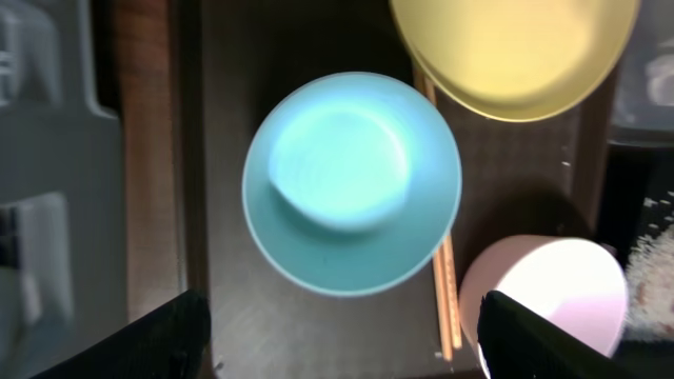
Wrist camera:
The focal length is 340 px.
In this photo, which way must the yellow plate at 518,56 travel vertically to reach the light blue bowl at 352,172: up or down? Down.
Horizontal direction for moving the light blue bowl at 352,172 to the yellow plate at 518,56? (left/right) Right.
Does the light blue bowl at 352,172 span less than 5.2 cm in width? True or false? False.
